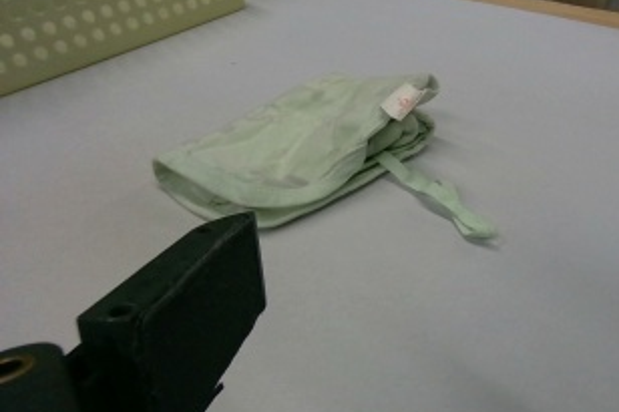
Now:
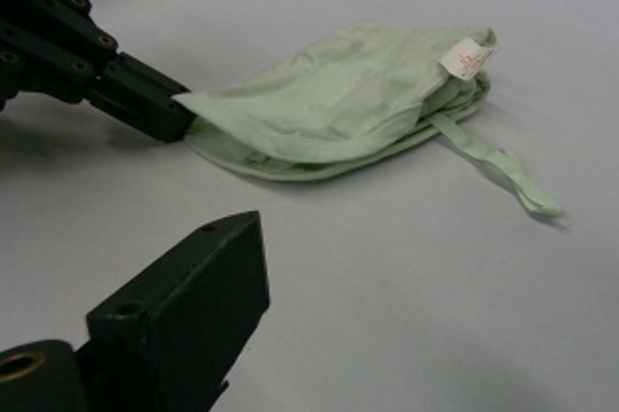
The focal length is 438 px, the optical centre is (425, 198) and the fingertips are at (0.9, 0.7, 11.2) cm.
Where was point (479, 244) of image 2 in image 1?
[416, 268]
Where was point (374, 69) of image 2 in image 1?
[331, 115]
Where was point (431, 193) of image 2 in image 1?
[375, 226]
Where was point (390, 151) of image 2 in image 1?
[343, 191]
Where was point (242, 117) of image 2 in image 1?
[213, 171]
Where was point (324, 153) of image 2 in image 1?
[284, 198]
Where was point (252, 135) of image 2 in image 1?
[221, 186]
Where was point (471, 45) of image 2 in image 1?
[409, 89]
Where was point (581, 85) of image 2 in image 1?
[523, 117]
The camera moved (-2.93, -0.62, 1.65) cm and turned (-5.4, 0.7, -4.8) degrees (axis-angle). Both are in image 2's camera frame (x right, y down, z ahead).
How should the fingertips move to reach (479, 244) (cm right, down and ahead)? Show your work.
In image 1: (416, 268)
Lens distortion: small
Corrected for the turn = (416, 268) rotated by (5.4, -0.7, 4.8) degrees = (407, 225)
Disparity in x = 407 - 479 = -72 px
Pixels from centre = 407 - 425 = -18 px
Depth = (focal length * move right - pixels from centre * move ahead) / disparity = (438 * (-2.93) - (-18) * 1.65) / (-72) = (-1283.34 - (-29.7)) / (-72) = -1253.64 / (-72) = 17.4 cm
Right of the camera = (x - centre x) * depth / focal length = (479 - 425) * 17.4 / 438 = 2.1 cm
Down from the camera = (y - centre y) * depth / focal length = (244 - 198) * 17.4 / 438 = 1.8 cm
Offset = (right, down, depth) - fingertips = (2.1, 1.8, 17.4) - (0.9, 0.7, 11.2) = (1.2, 1.1, 6.2) cm
If I closed now, would that point be between the fingertips? no
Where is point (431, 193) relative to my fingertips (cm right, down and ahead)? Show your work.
In image 1: (375, 226)
Lens distortion: small
Corrected for the turn = (375, 226) rotated by (5.4, -0.7, 4.8) degrees = (369, 180)
Disparity in x = 369 - 431 = -62 px
Pixels from centre = 369 - 425 = -56 px
Depth = (focal length * move right - pixels from centre * move ahead) / disparity = (438 * (-2.93) - (-56) * 1.65) / (-62) = (-1283.34 - (-92.4)) / (-62) = -1190.94 / (-62) = 19.2 cm
Right of the camera = (x - centre x) * depth / focal length = (431 - 425) * 19.2 / 438 = 0.3 cm
Down from the camera = (y - centre y) * depth / focal length = (193 - 198) * 19.2 / 438 = -0.2 cm
Offset = (right, down, depth) - fingertips = (0.3, -0.2, 19.2) - (0.9, 0.7, 11.2) = (-0.6, -0.9, 8.0) cm
If I closed now, would that point be between the fingertips? no
